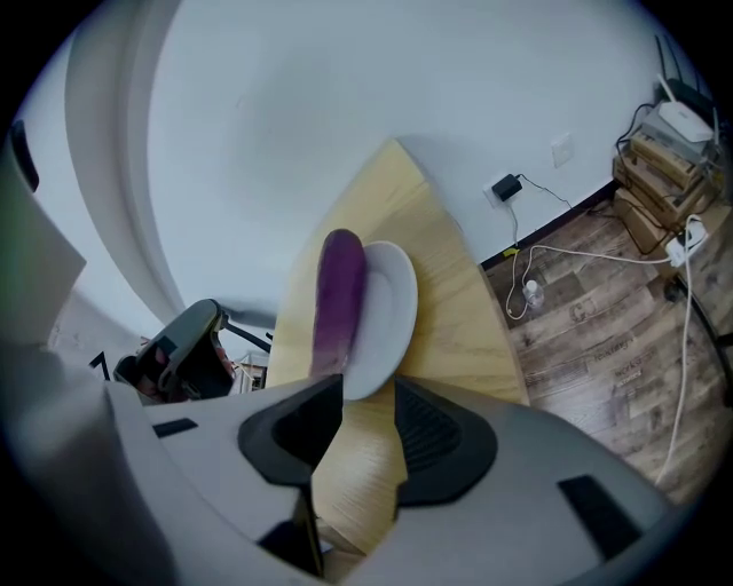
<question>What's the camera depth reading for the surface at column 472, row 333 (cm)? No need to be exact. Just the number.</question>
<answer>10</answer>
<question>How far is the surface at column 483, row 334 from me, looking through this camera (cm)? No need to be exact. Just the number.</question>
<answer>9</answer>
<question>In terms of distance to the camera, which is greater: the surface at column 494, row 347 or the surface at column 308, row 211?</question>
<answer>surface at column 308, row 211</answer>
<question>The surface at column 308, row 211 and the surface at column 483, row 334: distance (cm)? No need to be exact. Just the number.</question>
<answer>53</answer>
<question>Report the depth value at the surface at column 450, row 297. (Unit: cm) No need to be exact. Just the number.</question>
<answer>12</answer>
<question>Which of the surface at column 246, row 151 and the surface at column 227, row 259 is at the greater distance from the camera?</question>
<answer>surface at column 227, row 259</answer>
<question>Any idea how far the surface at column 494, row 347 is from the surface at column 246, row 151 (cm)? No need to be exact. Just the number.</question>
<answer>57</answer>
